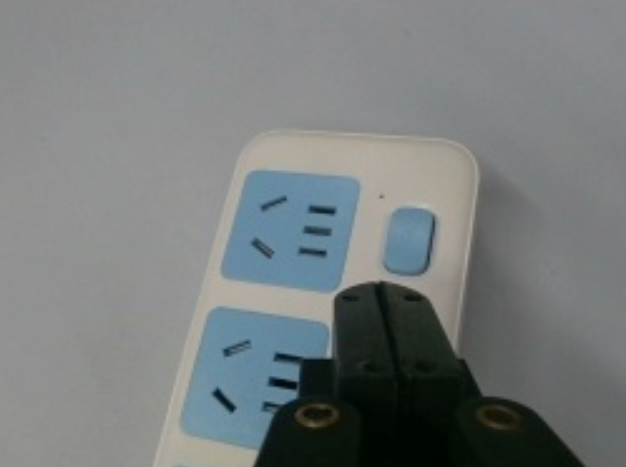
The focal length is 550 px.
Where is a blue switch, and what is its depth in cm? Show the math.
Position in the image: (406, 239)
Opposite edges: (409, 209), (409, 274)
Span in pixels = 274 - 209 = 65 px
Actual span ≈ 1.8 cm
Depth = focal length · actual span / span in pixels = 550 · 1.8 / 65 = 15.2 cm
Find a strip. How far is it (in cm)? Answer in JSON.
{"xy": [343, 222], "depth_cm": 14.9}
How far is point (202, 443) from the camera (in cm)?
13.8
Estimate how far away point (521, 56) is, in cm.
18.6
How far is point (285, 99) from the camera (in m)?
0.202
